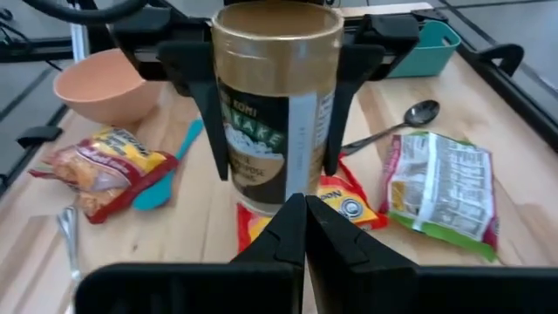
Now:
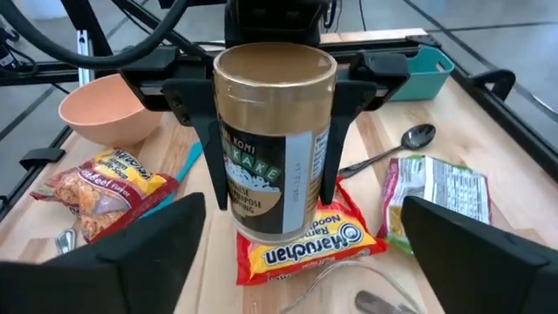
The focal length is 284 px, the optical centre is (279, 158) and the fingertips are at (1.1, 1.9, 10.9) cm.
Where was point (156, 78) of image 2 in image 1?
[151, 43]
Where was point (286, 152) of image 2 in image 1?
[289, 114]
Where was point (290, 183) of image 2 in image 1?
[294, 149]
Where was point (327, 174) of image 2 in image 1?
[331, 142]
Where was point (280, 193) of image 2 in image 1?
[283, 159]
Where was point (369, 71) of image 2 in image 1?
[376, 35]
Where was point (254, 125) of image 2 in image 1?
[255, 84]
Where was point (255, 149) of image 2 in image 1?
[256, 112]
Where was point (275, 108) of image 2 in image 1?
[278, 65]
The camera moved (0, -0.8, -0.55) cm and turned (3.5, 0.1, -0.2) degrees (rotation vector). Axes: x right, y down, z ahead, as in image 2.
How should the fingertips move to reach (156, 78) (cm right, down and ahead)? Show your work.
Match in image 1: (151, 43)
Lens distortion: small
Without the rotation = (151, 43) rotated by (-3.5, -0.1, 0.2) degrees = (154, 62)
Disparity in y = 62 − 78 = -16 px
Pixels from centre = 62 − 158 = -96 px
Depth = (focal length × move down − pixels from centre × move ahead) / disparity = (284 × (-0.8) − (-96) × (-0.55)) / (-16) = (-227.2 − 52.8) / (-16) = -280 / (-16) = 17.5 cm
Right of the camera = (x − centre x) × depth / focal length = (156 − 279) × 17.5 / 284 = -7.6 cm
Down from the camera = (y − centre y) × depth / focal length = (78 − 158) × 17.5 / 284 = -4.9 cm
From the fingertips = (right, down, depth) − fingertips = (-7.6, -4.9, 17.5) − (1.1, 1.9, 10.9) = (-8.7, -6.8, 6.6) cm
Between the fingers? no
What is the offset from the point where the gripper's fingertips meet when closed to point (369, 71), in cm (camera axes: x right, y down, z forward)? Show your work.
Match in image 1: (376, 35)
Lens distortion: small
Without the rotation = (376, 35) rotated by (-3.5, -0.1, 0.2) degrees = (374, 55)
Disparity in y = 55 − 71 = -16 px
Pixels from centre = 55 − 158 = -103 px
Depth = (focal length × move down − pixels from centre × move ahead) / disparity = (284 × (-0.8) − (-103) × (-0.55)) / (-16) = (-227.2 − 56.65) / (-16) = -283.85 / (-16) = 17.7 cm
Right of the camera = (x − centre x) × depth / focal length = (369 − 279) × 17.7 / 284 = 5.6 cm
Down from the camera = (y − centre y) × depth / focal length = (71 − 158) × 17.7 / 284 = -5.4 cm
From the fingertips = (right, down, depth) − fingertips = (5.6, -5.4, 17.7) − (1.1, 1.9, 10.9) = (4.5, -7.3, 6.8) cm
Between the fingers? no
